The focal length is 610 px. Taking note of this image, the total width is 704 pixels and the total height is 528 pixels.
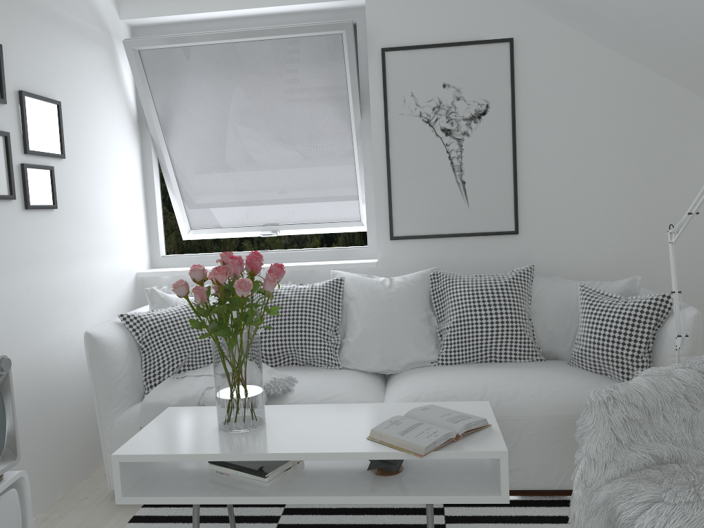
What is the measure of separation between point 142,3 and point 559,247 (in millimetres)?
2761

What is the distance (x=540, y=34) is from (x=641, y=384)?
2.22 meters

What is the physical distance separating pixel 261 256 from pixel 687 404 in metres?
1.41

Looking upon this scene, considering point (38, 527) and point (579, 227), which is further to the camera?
point (579, 227)

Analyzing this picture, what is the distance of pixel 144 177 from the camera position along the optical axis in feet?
12.3

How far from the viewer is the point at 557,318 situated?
2943 millimetres

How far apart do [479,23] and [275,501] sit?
8.83ft

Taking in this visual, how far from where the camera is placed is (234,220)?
4.09 meters

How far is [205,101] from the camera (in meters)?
3.62

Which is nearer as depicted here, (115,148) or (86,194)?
(86,194)

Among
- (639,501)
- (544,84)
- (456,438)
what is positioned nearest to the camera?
(639,501)

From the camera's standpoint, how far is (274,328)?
307 centimetres

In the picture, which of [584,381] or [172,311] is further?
[172,311]

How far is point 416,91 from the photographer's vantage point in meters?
3.40

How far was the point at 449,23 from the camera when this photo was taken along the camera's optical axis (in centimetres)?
336

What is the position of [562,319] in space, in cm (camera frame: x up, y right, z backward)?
(-27, 101, -293)

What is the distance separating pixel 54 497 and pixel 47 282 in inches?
37.6

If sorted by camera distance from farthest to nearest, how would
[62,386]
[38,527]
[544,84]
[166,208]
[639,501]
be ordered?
[166,208], [544,84], [62,386], [38,527], [639,501]

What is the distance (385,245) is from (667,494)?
220cm

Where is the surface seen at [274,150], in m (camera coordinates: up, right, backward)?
(0.70, -0.48, -3.78)

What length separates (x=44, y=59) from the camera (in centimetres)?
278

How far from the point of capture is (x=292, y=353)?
3066mm

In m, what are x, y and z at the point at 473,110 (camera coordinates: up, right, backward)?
(0.85, 0.67, -3.38)
